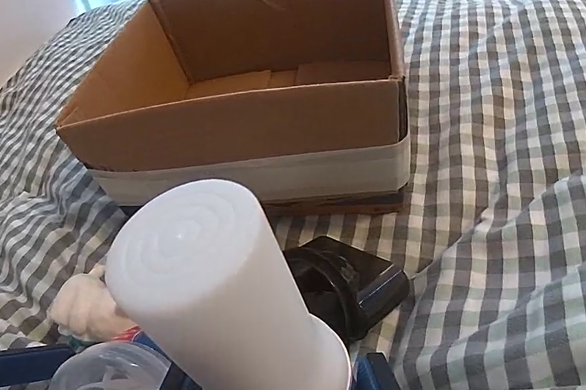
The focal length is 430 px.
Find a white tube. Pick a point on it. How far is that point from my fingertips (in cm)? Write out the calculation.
Where the fingertips would meet: at (285, 368), depth ≈ 12.9 cm
White tube: at (195, 265), depth ≈ 6.7 cm
Forward = object depth - fingertip depth = 6.7 - 12.9 = -6.2 cm
Right of the fingertips ≈ -1.5 cm
Down from the fingertips ≈ -3.4 cm
Distance = sqrt(forward^2 + right^2 + down^2) = sqrt((-6.2)^2 + (-1.5)^2 + (-3.4)^2) = 7.2 cm
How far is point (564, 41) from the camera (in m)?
0.271
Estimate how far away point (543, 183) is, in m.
0.236
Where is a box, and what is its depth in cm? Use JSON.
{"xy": [317, 123], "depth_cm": 21.6}
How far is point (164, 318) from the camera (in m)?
0.065
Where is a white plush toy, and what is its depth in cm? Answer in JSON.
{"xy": [84, 309], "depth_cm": 23.6}
